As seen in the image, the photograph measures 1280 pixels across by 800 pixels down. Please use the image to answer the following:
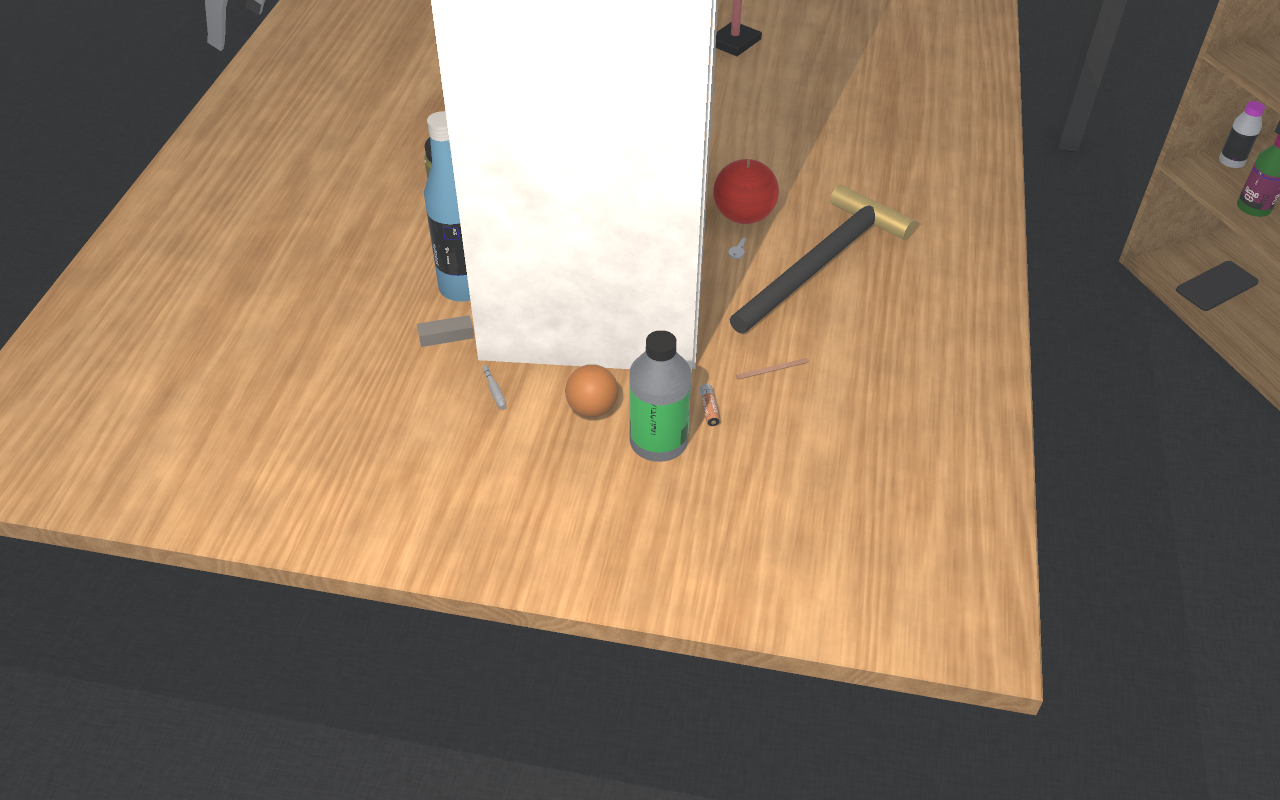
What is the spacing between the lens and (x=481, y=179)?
1.17 meters

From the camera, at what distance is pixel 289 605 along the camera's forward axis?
1.85m

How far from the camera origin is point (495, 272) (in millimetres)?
1251

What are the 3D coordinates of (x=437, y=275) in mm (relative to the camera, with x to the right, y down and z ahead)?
(-237, -146, 1408)

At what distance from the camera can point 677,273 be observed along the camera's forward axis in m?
1.23

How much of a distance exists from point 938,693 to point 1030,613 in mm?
121

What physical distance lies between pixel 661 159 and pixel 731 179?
1.151 feet

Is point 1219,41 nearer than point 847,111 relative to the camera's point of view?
No

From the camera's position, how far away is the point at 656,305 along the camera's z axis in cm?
126.8

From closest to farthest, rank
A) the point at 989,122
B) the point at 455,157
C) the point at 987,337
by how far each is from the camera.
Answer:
the point at 455,157, the point at 987,337, the point at 989,122

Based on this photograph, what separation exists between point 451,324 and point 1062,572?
1.09m

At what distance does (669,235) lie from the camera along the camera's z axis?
1.20 meters

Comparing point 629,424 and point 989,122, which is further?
point 989,122

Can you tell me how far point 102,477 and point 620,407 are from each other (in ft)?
1.77

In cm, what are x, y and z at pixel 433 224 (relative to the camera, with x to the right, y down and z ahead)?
(-23.0, -19.6, 134.2)

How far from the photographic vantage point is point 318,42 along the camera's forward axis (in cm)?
180.7

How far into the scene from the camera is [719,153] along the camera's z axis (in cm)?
162.0
